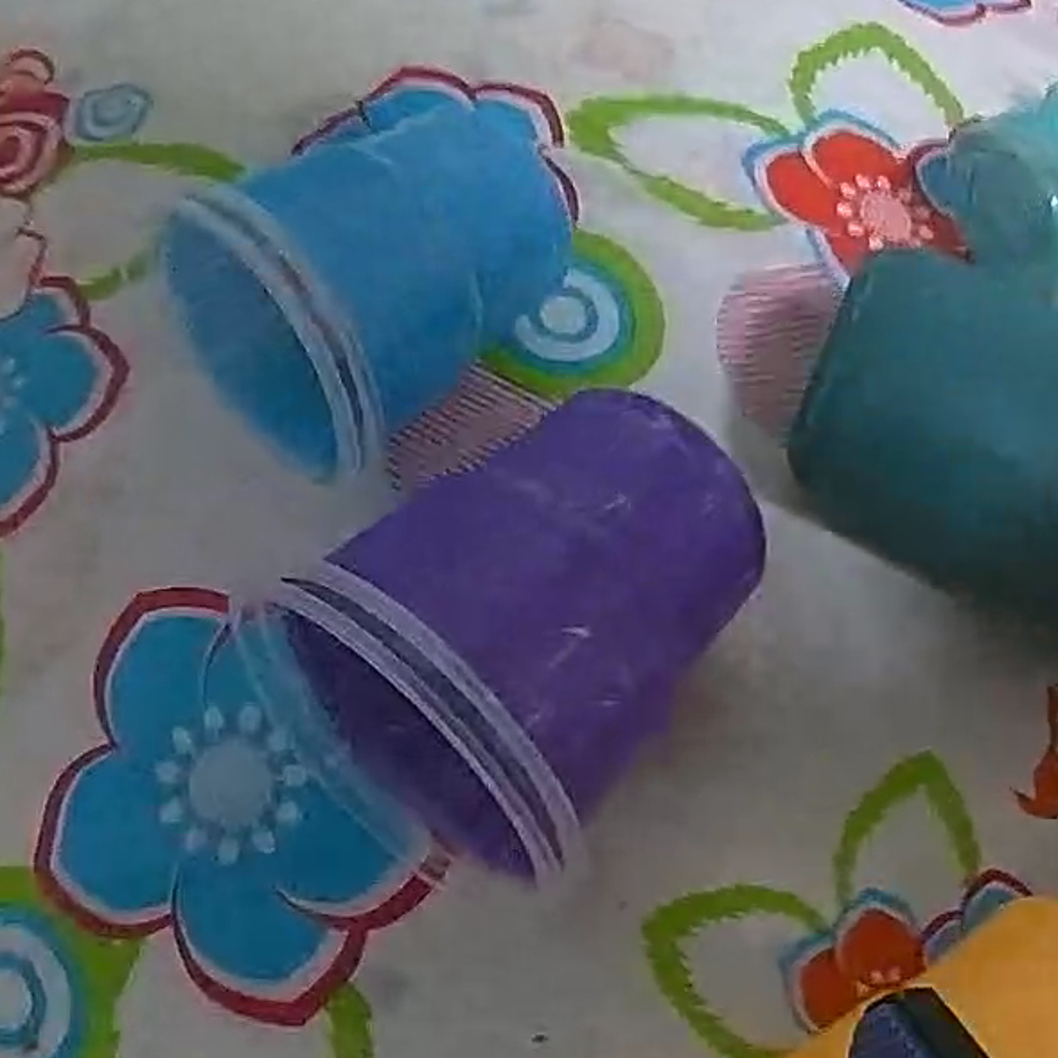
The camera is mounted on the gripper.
Q1. Check whether the purple cup at pixel (476, 663) measures more than 9 centimeters from side to side.
A. Yes
B. No
A1. B

Q2. Measure the purple cup at pixel (476, 663) for me, longest side.
A. 22 centimeters
B. 10 centimeters
C. 7 centimeters
D. 15 centimeters
A2. B

Q3. What depth would a depth sensor at the camera report for the purple cup at pixel (476, 663)?
A. 8 centimeters
B. 16 centimeters
A3. B

Q4. Estimate the real-world distance between the purple cup at pixel (476, 663) and the blue cup at pixel (336, 290).
A. 17 centimeters
B. 8 centimeters
A4. B

Q5. the depth at the blue cup at pixel (336, 290)?
A. 20 centimeters
B. 64 centimeters
C. 35 centimeters
A5. A

